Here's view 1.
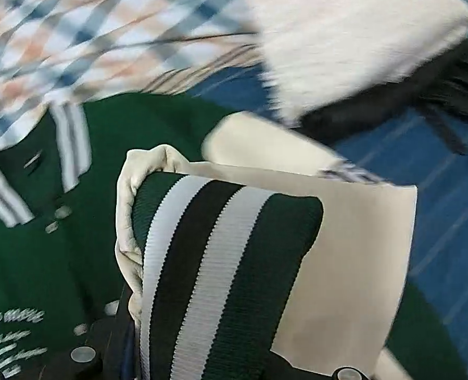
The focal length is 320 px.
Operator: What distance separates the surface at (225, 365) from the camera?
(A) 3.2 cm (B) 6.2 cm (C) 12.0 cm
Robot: B
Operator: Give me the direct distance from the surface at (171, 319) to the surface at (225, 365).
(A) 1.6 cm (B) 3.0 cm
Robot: A
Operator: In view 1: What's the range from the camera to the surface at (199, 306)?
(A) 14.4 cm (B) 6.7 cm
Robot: B
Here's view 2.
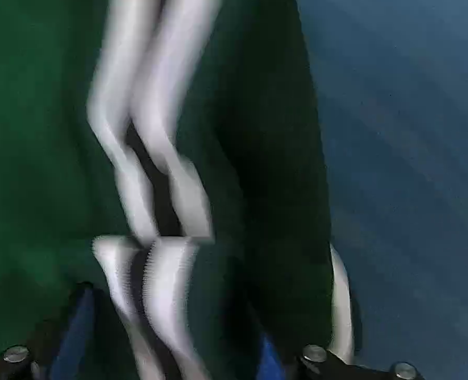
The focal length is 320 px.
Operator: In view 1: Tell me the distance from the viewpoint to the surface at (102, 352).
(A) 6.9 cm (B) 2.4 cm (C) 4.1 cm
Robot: A
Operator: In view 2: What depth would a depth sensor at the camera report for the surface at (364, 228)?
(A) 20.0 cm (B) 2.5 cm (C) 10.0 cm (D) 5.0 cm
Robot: A
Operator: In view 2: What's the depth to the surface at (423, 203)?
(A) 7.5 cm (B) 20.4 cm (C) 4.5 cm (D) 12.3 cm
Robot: B
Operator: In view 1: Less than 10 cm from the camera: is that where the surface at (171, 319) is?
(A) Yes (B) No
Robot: A
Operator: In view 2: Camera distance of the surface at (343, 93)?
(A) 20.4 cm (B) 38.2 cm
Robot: A
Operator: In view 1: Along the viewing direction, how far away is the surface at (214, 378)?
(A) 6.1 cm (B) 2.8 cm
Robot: A
